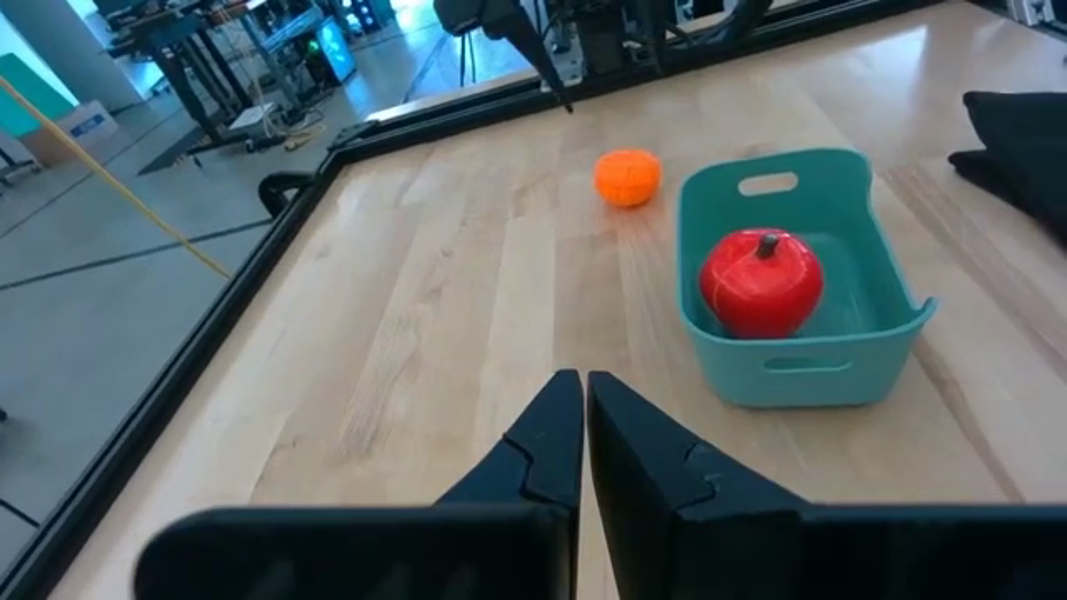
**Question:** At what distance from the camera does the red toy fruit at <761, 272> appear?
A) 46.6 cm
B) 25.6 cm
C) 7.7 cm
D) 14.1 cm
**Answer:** B)

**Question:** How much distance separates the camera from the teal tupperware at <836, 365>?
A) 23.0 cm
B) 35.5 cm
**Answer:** A)

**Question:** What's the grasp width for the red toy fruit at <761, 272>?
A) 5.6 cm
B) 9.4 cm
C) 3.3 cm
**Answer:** A)

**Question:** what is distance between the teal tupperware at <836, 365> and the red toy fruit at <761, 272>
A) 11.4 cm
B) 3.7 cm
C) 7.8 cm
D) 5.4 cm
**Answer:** D)

